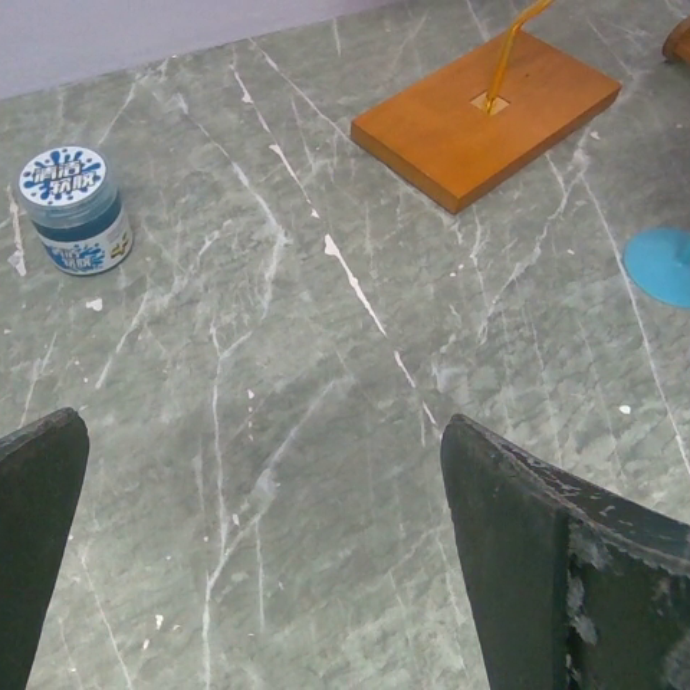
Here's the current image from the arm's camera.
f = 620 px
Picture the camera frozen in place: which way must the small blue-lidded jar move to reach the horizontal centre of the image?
right
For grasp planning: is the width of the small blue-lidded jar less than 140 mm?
yes
